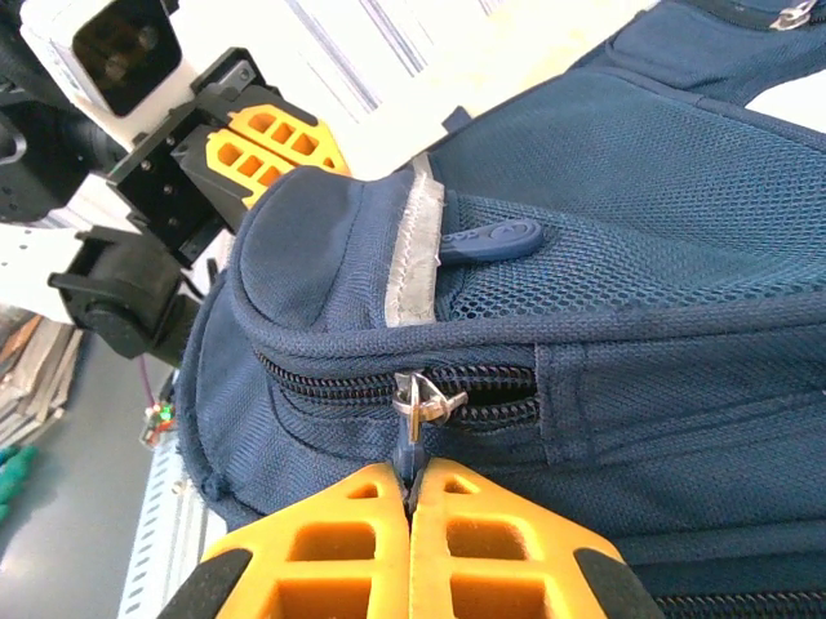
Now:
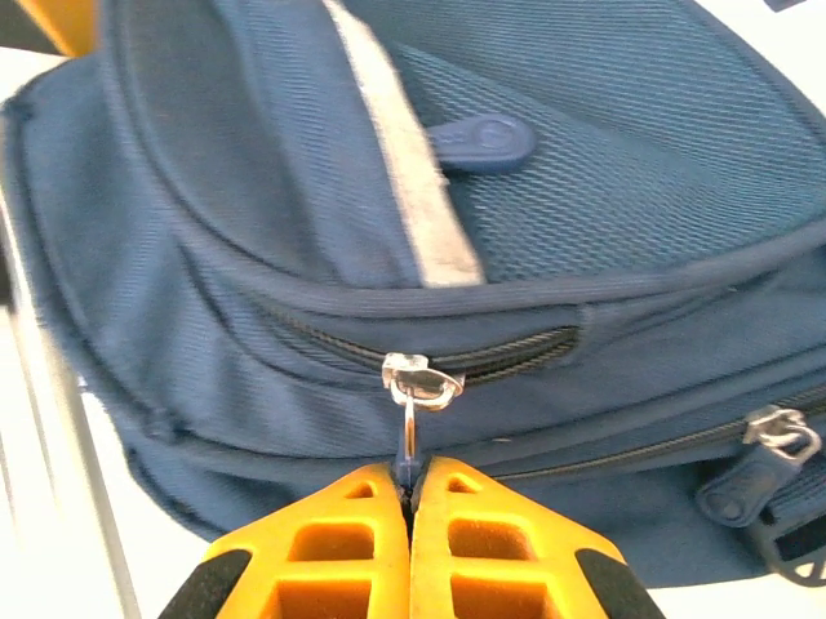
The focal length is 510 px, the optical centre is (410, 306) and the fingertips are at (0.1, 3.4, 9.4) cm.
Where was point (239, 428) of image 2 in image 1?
[266, 495]
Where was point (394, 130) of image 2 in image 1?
[414, 232]
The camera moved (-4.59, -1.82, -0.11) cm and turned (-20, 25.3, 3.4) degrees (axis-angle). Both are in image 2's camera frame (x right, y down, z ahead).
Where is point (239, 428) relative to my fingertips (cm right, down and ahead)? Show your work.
Match in image 1: (266, 495)
Lens distortion: small
With the camera's turn undone = (266, 495) rotated by (20, -25.3, -3.4) degrees = (-1, 346)
Shift in x = -1 - 239 = -240 px
Pixels from centre = -1 - 410 = -411 px
Depth = (focal length * move right - pixels from centre * move ahead) / shift = (510 * (-4.59) - (-411) * (-0.11)) / (-240) = (-2340.9 - 45.21) / (-240) = -2386.11 / (-240) = 9.9 cm
Right of the camera = (x - centre x) * depth / focal length = (239 - 410) * 9.9 / 510 = -3.3 cm
Down from the camera = (y - centre y) * depth / focal length = (428 - 306) * 9.9 / 510 = 2.4 cm
From the fingertips = (right, down, depth) - fingertips = (-3.3, 2.4, 9.9) - (0.1, 3.4, 9.4) = (-3.4, -1.0, 0.5) cm
Would the fingertips close on that exact spot? maybe
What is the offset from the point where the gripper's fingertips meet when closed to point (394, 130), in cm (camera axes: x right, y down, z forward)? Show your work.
Match in image 1: (414, 232)
Lens distortion: small
With the camera's turn undone = (414, 232) rotated by (20, -25.3, -3.4) degrees = (143, 15)
Shift in x = 143 - 394 = -251 px
Pixels from centre = 143 - 410 = -267 px
Depth = (focal length * move right - pixels from centre * move ahead) / shift = (510 * (-4.59) - (-267) * (-0.11)) / (-251) = (-2340.9 - 29.37) / (-251) = -2370.27 / (-251) = 9.4 cm
Right of the camera = (x - centre x) * depth / focal length = (394 - 410) * 9.4 / 510 = -0.3 cm
Down from the camera = (y - centre y) * depth / focal length = (130 - 306) * 9.4 / 510 = -3.2 cm
From the fingertips = (right, down, depth) - fingertips = (-0.3, -3.2, 9.4) - (0.1, 3.4, 9.4) = (-0.4, -6.6, 0.0) cm
Would the fingertips close on that exact spot? no
